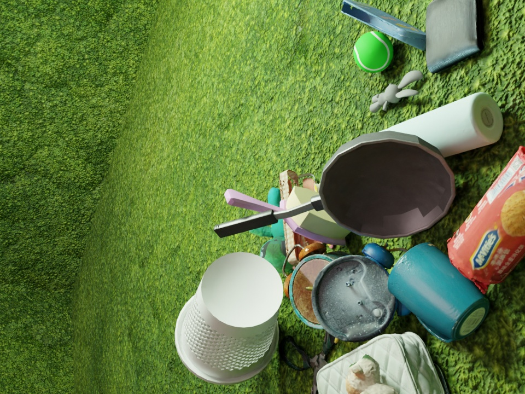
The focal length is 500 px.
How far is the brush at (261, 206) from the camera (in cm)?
79.6
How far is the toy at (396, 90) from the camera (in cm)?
79.0
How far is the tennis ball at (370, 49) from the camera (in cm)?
82.0
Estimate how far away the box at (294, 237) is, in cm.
91.7
